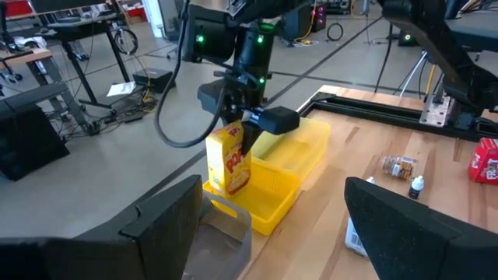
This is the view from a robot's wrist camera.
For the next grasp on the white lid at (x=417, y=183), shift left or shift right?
right
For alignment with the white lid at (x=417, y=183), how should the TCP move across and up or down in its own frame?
right: 0.28m, then down: 0.16m
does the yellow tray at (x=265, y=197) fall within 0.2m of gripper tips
nope
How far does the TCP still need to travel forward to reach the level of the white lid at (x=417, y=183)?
approximately 0.29m
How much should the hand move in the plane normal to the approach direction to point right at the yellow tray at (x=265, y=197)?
right: 0.02m, then down: 0.22m
